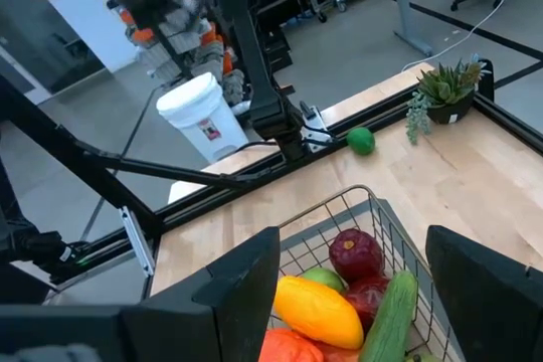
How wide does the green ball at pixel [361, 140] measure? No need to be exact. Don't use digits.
Six centimetres.
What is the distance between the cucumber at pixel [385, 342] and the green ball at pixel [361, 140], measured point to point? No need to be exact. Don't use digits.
Forty-one centimetres.
